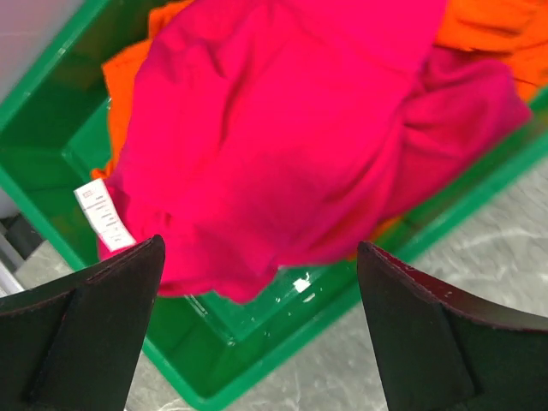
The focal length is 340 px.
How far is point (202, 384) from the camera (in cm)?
22.7
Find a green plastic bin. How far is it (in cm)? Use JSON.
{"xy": [211, 346], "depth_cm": 26.0}
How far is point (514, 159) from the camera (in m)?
0.173
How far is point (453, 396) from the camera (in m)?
0.071
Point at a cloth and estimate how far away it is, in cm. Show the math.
Location: (280, 124)
Edge pixels: (117, 209), (431, 45)
Size in pixels = sqrt((431 - 117)^2 + (209 - 45)^2) = 354 px
Physical size ≈ 19.3 cm
Distance from the camera = focal length * physical size / size in pixels = 340 * 19.3 / 354 = 18.5 cm
